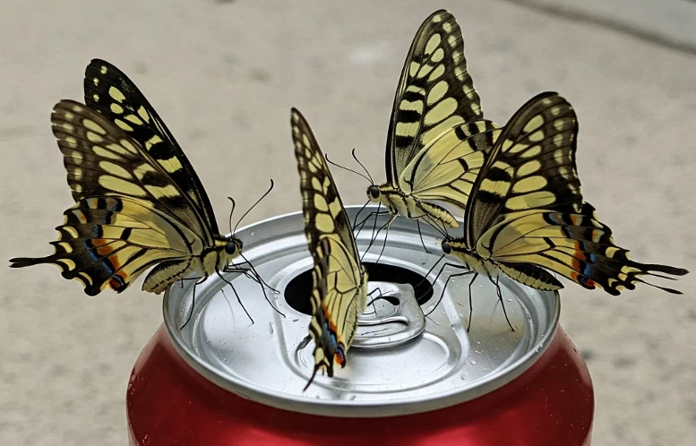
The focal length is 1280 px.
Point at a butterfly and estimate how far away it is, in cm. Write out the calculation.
Location: (329, 256)
Opposite edges: (294, 108), (342, 366)
Span in the image = sqrt((342 - 294)^2 + (366 - 108)^2) = 262 px
Physical span: about 3.3 cm
Distance from the camera = focal length * physical span / span in the image = 1280 * 3.3 / 262 = 16.1 cm
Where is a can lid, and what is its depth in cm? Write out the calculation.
Location: (381, 340)
Opposite edges: (166, 321), (550, 335)
Span in the image = sqrt((550 - 166)^2 + (335 - 321)^2) = 384 px
Physical span: about 5.3 cm
Distance from the camera = focal length * physical span / span in the image = 1280 * 5.3 / 384 = 17.7 cm
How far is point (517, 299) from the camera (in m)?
0.187
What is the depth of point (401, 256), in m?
0.200
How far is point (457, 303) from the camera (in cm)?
18.6
